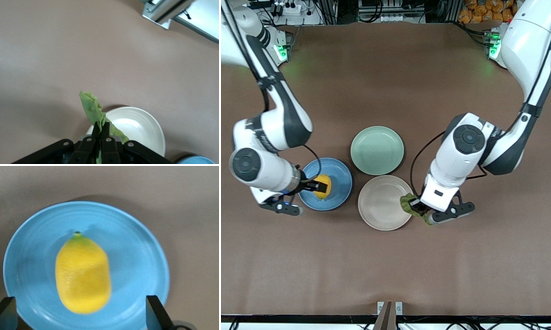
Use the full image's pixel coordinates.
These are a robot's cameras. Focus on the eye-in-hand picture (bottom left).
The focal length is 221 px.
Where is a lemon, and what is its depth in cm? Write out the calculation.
Position in the image: (82, 275)
Edges: (79, 231), (85, 314)
Apparent size = √((85 − 79)² + (314 − 231)²) = 83 px
True size ≈ 8.8 cm
Depth = focal length × true size ÷ apparent size = 221 × 8.8 ÷ 83 = 23.4 cm
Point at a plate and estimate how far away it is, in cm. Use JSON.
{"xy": [140, 258], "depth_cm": 26.6}
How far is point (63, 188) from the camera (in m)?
0.26
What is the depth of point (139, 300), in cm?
28.0
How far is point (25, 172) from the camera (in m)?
0.26
